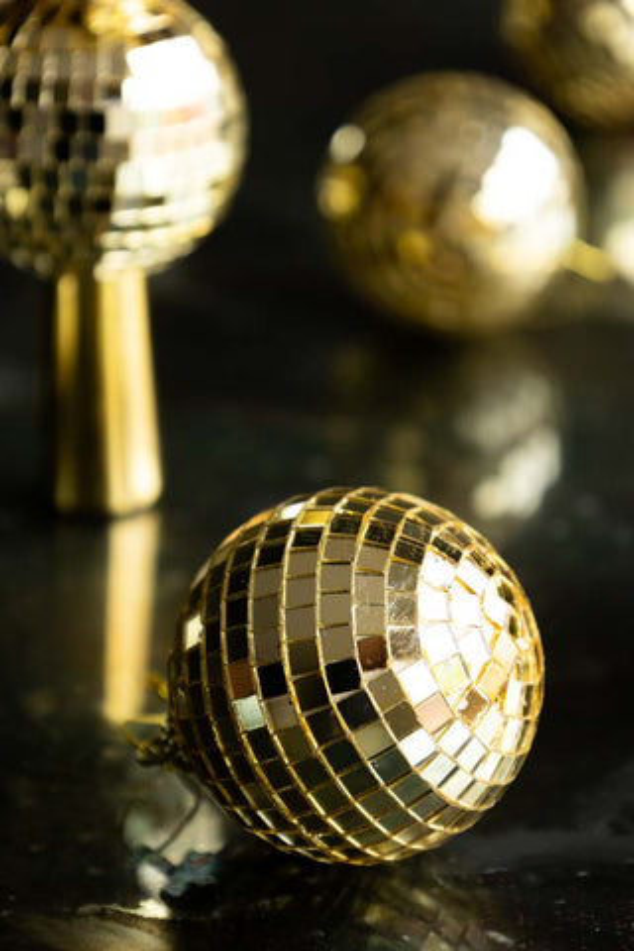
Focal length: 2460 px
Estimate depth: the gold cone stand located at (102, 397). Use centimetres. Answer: 51.2 centimetres.
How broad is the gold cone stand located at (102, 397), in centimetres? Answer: 2.2 centimetres.
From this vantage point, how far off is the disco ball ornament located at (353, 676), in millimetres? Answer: 389 millimetres.
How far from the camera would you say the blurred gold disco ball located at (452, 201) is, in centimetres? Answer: 55.1 centimetres.
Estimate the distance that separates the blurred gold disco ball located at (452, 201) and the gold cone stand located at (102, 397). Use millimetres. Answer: 96 millimetres.
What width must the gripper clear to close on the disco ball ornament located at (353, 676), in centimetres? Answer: 6.0 centimetres.
